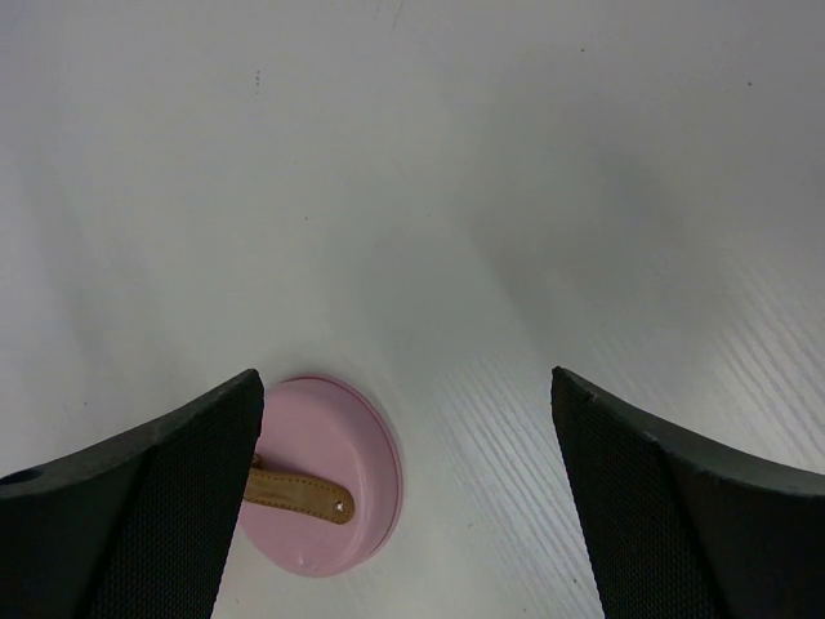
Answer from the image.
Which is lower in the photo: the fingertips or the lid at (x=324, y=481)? The lid at (x=324, y=481)
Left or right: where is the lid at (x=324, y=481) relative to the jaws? Left
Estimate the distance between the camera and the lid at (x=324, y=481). About 25.3 centimetres
